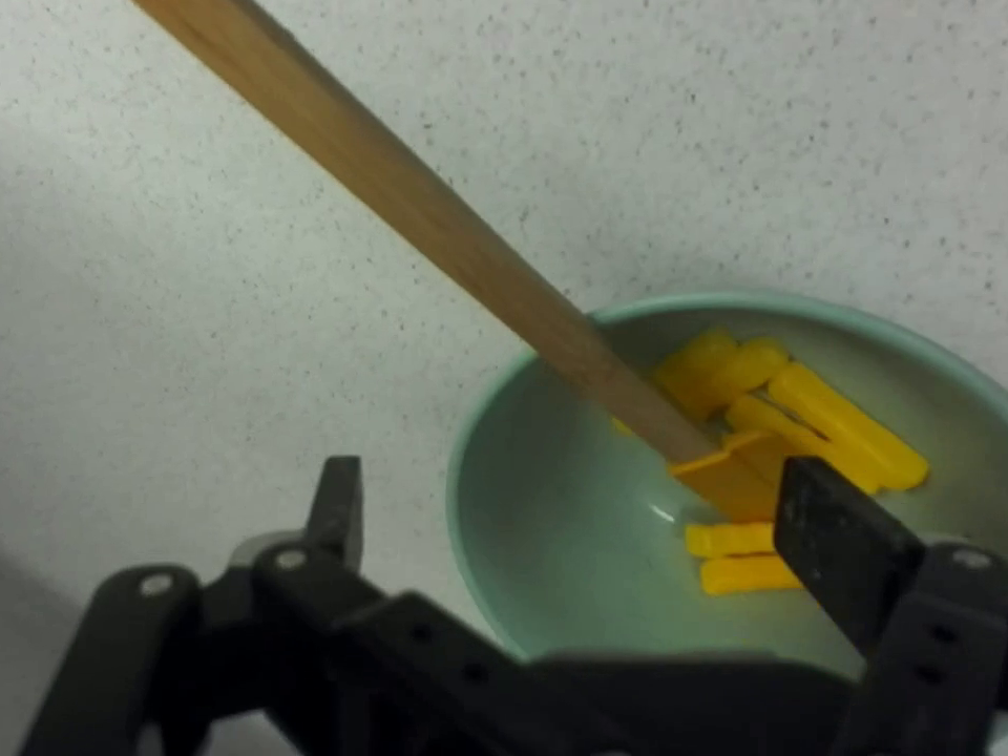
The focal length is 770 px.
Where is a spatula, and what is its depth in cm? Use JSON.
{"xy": [497, 273], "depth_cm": 17.2}
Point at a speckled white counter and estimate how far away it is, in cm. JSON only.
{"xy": [161, 348], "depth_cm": 40.6}
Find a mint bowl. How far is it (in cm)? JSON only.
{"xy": [540, 558], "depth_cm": 26.9}
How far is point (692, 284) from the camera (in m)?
0.261
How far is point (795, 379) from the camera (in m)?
0.240
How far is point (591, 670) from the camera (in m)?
0.094
